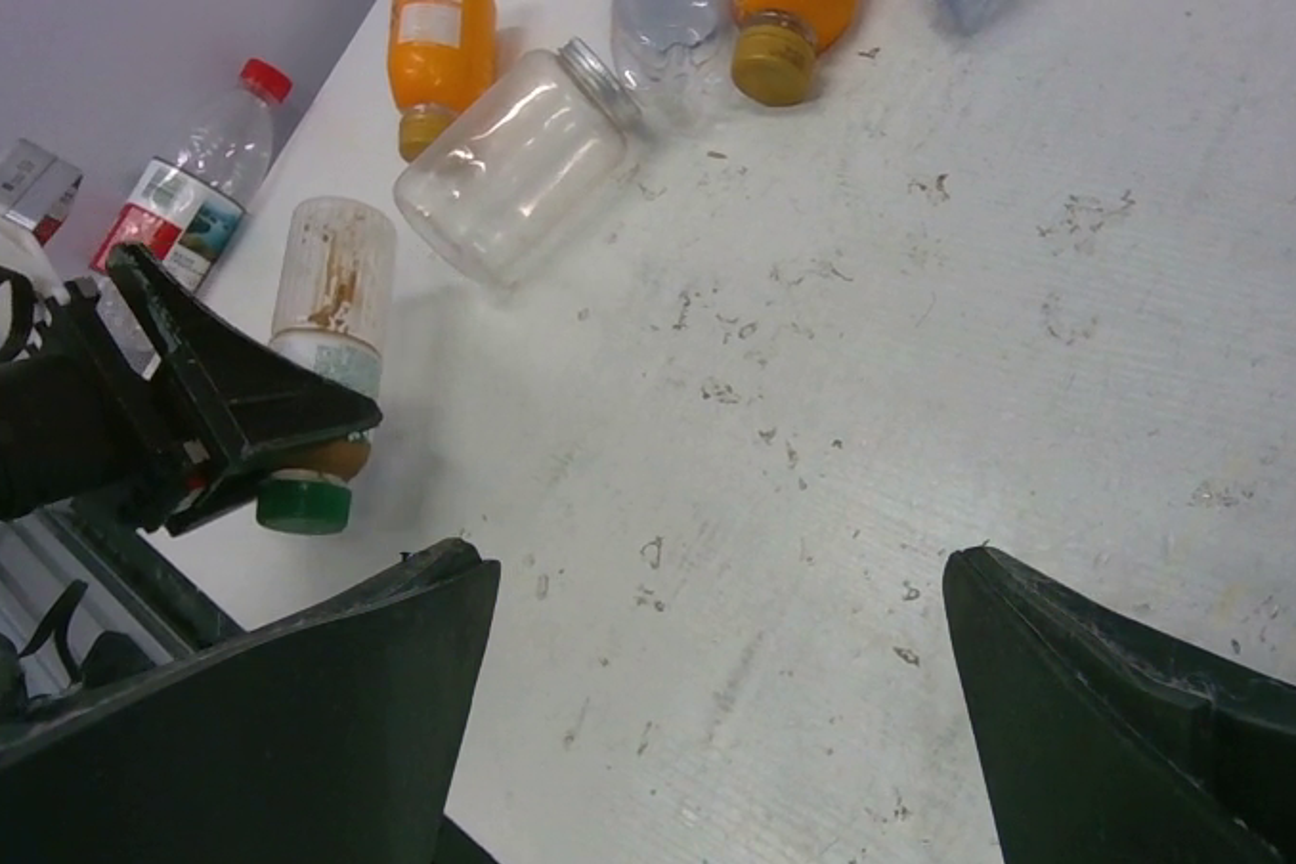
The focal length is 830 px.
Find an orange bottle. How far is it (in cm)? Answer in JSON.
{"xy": [427, 86], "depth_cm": 49.8}
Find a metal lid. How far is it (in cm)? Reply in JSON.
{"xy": [580, 62], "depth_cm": 41.9}
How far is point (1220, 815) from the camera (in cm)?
6.8
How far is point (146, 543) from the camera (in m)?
0.540
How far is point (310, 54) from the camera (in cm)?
65.9
